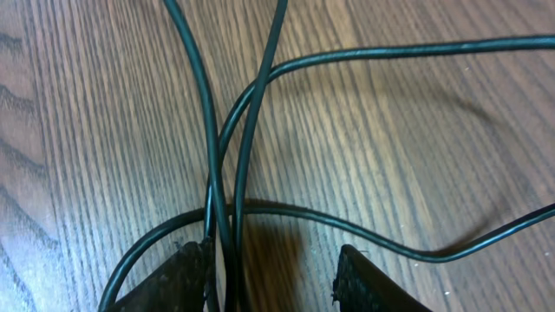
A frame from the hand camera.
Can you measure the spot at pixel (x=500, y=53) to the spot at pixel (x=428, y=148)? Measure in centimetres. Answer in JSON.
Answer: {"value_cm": 7.7}
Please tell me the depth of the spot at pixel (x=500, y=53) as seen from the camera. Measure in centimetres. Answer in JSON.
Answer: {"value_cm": 16.1}
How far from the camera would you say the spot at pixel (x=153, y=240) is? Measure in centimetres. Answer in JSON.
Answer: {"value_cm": 12.1}
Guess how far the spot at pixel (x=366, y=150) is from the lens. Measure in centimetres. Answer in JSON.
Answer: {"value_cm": 14.2}
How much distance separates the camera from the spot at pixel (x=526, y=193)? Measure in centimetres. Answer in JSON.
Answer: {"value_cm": 14.7}
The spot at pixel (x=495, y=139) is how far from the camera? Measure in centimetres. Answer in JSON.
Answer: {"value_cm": 15.1}
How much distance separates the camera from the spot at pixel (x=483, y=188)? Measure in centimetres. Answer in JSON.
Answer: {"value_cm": 14.5}
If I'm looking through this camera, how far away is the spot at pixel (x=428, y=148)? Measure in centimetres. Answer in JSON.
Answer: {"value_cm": 14.6}
